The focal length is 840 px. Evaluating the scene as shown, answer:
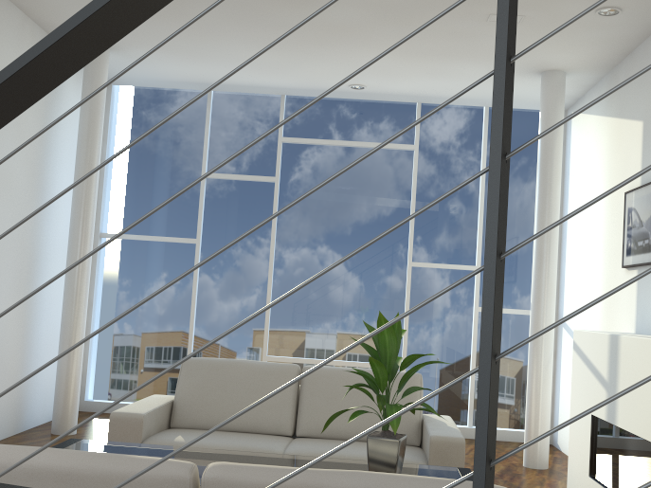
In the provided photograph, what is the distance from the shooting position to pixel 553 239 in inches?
199

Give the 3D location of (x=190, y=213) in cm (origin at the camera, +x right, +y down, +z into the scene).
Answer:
(-99, -22, 621)

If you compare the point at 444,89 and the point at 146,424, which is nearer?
the point at 146,424

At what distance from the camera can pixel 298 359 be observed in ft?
19.9

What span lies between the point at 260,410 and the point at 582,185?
2.71 metres

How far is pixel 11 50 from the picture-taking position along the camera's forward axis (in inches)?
181

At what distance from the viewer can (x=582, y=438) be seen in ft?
13.4

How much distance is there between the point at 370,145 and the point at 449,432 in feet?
9.29

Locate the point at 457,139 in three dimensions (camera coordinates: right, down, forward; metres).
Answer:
(0.97, -0.77, 6.18)

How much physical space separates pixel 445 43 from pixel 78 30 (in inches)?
169

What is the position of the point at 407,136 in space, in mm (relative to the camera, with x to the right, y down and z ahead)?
(609, -791, 6193)

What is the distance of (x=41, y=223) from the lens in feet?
17.0

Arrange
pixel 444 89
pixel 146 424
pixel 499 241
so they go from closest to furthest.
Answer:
pixel 499 241
pixel 146 424
pixel 444 89

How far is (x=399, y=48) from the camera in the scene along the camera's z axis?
4905 millimetres

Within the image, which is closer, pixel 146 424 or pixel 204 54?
pixel 146 424

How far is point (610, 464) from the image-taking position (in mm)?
3694

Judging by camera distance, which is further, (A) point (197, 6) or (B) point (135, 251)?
(B) point (135, 251)

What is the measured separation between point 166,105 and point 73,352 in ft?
6.82

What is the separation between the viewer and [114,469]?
5.53 feet

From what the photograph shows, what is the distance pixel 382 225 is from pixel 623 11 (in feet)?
8.31

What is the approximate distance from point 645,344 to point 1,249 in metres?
3.34

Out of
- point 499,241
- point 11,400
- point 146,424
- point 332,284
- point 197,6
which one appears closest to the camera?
point 499,241

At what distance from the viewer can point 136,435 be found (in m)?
3.79
